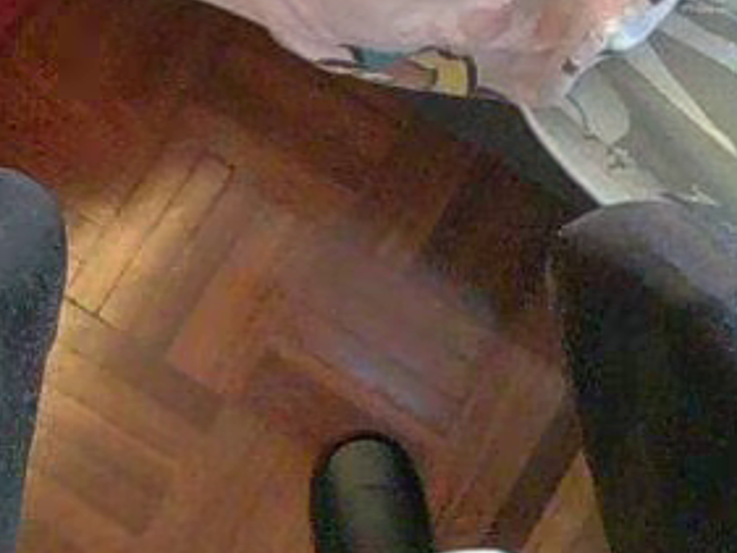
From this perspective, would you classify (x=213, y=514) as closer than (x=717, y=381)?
No

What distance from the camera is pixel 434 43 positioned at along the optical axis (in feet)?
1.049

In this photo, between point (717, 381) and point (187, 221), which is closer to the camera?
point (717, 381)

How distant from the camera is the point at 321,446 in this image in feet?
2.202

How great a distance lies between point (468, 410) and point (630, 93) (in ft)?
1.052

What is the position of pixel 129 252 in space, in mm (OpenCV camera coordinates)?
(-152, -14, 659)

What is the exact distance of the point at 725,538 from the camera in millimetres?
76

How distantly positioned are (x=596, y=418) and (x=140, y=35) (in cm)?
60.7

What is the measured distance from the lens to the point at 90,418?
656 mm

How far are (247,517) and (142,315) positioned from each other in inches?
5.53

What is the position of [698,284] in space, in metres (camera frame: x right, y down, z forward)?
(0.024, 0.000, 0.083)

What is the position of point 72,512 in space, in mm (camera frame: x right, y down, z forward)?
(-185, 147, 654)

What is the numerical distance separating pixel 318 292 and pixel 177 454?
13.4 cm

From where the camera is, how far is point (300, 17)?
0.340 meters

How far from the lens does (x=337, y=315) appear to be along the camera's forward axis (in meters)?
0.672

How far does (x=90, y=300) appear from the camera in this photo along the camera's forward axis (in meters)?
0.657

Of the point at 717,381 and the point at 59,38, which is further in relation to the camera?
the point at 59,38

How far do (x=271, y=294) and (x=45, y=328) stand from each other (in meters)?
0.575

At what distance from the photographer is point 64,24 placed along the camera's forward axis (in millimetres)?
655

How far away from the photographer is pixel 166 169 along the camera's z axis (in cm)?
66.2

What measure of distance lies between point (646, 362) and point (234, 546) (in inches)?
23.95
